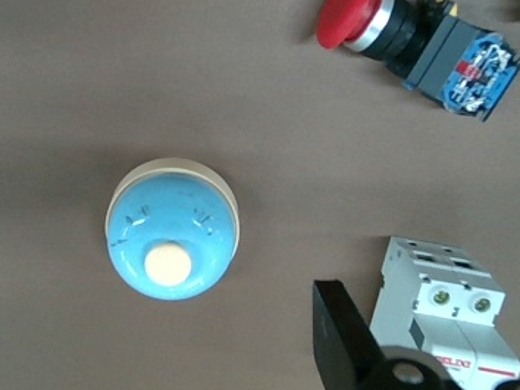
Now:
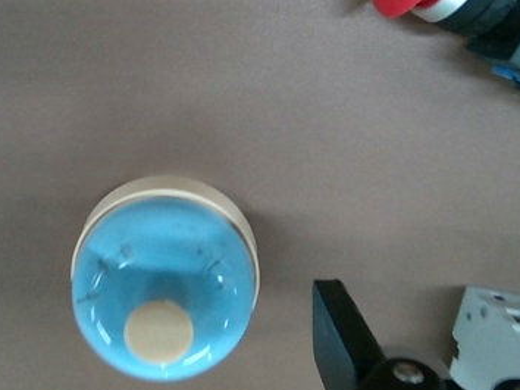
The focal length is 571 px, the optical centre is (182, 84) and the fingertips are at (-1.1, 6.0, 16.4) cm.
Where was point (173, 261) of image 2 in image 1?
[177, 216]
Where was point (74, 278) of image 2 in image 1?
[108, 227]
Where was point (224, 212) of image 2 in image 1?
[213, 183]
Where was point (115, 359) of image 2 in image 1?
[136, 284]
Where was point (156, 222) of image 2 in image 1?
[165, 190]
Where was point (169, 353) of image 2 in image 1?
[174, 280]
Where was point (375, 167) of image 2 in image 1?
[322, 149]
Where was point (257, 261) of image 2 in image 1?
[237, 216]
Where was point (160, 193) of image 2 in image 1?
[168, 170]
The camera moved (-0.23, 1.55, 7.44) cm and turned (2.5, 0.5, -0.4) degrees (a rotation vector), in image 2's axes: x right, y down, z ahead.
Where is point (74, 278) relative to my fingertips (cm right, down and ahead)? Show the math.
Same point in image 1: (108, 227)
Lens distortion: small
Without the rotation = (108, 227) rotated by (-2.5, -0.5, 0.4) degrees = (101, 253)
Parallax in x = 101 - 74 = 27 px
Pixels from centre = 101 - 182 = -81 px
Depth = (focal length * move right - pixels from centre * move ahead) / parallax = (571 * (-0.23) - (-81) * 7.44) / 27 = (-131.33 - (-602.64)) / 27 = 471.31 / 27 = 17.5 cm
Right of the camera = (x - centre x) * depth / focal length = (74 - 182) * 17.5 / 571 = -3.3 cm
Down from the camera = (y - centre y) * depth / focal length = (278 - 84) * 17.5 / 571 = 5.9 cm
Offset = (right, down, depth) - fingertips = (-3.3, 5.9, 17.5) - (-1.1, 6.0, 16.4) = (-2.2, -0.1, 1.1) cm
Is that point where the fingertips would close? maybe
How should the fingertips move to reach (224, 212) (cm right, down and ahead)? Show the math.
Same point in image 1: (213, 183)
Lens distortion: small
Without the rotation = (213, 183) rotated by (-2.5, -0.5, 0.4) degrees = (207, 209)
Parallax in x = 207 - 224 = -17 px
Pixels from centre = 207 - 182 = 25 px
Depth = (focal length * move right - pixels from centre * move ahead) / parallax = (571 * (-0.23) - 25 * 7.44) / (-17) = (-131.33 - 186) / (-17) = -317.33 / (-17) = 18.7 cm
Right of the camera = (x - centre x) * depth / focal length = (224 - 182) * 18.7 / 571 = 1.4 cm
Down from the camera = (y - centre y) * depth / focal length = (212 - 84) * 18.7 / 571 = 4.2 cm
Offset = (right, down, depth) - fingertips = (1.4, 4.2, 18.7) - (-1.1, 6.0, 16.4) = (2.5, -1.8, 2.3) cm
Is that point where the fingertips would close? no
